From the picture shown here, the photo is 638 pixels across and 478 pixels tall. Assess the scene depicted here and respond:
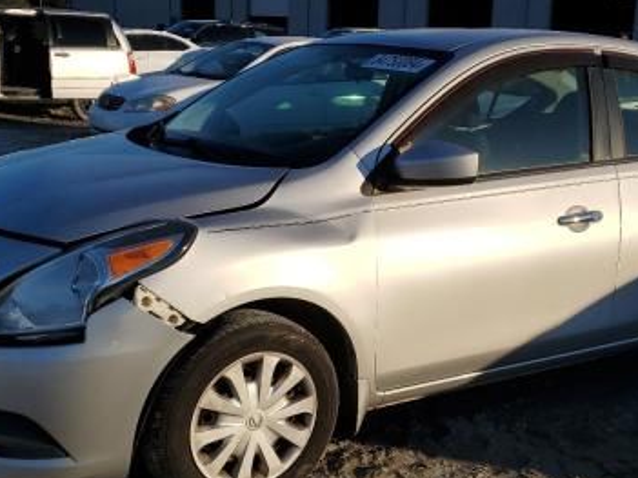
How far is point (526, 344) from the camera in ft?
12.9

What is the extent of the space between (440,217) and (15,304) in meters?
1.51

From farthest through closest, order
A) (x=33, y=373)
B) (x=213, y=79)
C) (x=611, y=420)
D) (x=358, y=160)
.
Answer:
(x=213, y=79) → (x=611, y=420) → (x=358, y=160) → (x=33, y=373)

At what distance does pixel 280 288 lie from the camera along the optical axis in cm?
324

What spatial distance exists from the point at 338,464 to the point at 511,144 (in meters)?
1.45

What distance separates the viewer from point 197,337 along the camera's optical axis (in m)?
3.13

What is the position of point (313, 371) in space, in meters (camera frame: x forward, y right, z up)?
(3.37, -0.02, -0.46)

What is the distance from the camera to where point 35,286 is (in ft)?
9.94

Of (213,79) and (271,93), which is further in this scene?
(213,79)

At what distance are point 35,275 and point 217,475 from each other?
2.90ft

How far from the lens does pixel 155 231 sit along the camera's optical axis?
10.4ft

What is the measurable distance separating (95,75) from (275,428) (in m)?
12.5

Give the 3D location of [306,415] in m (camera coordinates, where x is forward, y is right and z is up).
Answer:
(3.41, -0.04, -0.62)

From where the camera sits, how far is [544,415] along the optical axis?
432 centimetres

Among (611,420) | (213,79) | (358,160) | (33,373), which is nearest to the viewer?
(33,373)

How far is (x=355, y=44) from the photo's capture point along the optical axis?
14.7 ft

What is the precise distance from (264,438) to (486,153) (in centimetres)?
143

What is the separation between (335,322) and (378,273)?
232 mm

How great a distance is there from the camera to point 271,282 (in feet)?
10.6

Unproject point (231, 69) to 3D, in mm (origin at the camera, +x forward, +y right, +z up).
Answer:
(12012, -1041, 2030)

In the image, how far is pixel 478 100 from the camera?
3.90m

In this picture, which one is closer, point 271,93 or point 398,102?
point 398,102

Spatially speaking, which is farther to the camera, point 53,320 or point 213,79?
point 213,79
